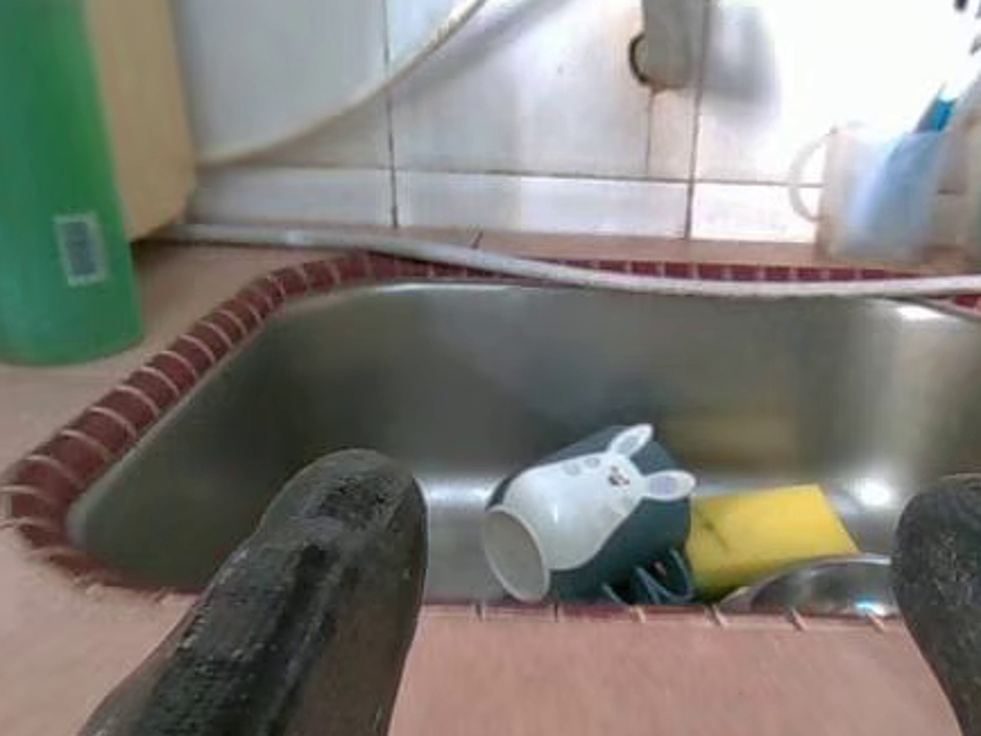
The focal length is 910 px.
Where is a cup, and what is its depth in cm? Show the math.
Pixel: (581, 519)
Endpoints: (492, 568), (677, 469)
Apparent size = √((677 - 492)² + (568 - 469)²) = 210 px
Real size ≈ 11.4 cm
Depth = focal length · real size / apparent size = 910 · 11.4 / 210 = 49.4 cm
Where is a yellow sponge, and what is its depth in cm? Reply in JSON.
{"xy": [757, 533], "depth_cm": 51.9}
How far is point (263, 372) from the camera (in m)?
0.443
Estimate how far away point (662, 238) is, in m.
0.596
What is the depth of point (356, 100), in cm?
55.2
